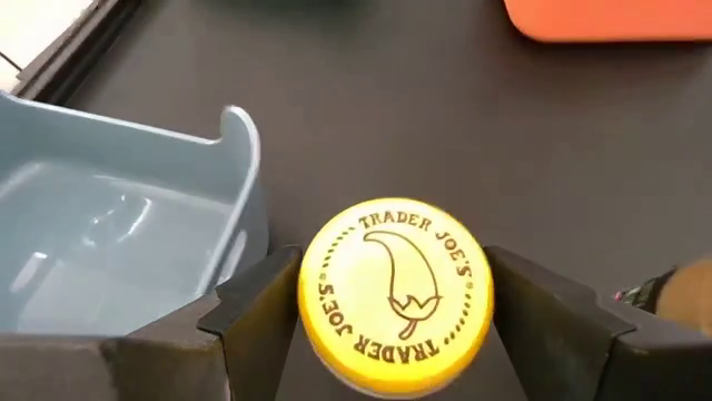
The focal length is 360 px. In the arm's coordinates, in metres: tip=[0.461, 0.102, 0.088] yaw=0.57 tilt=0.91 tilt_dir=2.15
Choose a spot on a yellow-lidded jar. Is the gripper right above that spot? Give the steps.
Yellow-lidded jar: at (396, 295)
Spot straight below the gripper: (392, 267)
Offset right in the picture ≈ -0.001 m
Offset up in the picture ≈ -0.015 m
Picture right, in the arm's axes = (cos(yaw), sin(yaw)) = (cos(0.57), sin(0.57)) = (0.842, 0.540)
Picture up, in the arm's axes = (-sin(yaw), cos(yaw)) = (-0.540, 0.842)
Move = offset right · picture right + offset up · picture up = -0.001 · (0.842, 0.540) + (-0.015) · (-0.540, 0.842) = (0.007, -0.013) m
Target = tip + move = (0.461, 0.102) + (0.007, -0.013) = (0.468, 0.089) m
Length of the move = √(0.007² + (-0.013)²) = 0.015 m
Lined up (within 0.02 m)? 0.015 < 0.02, so yes
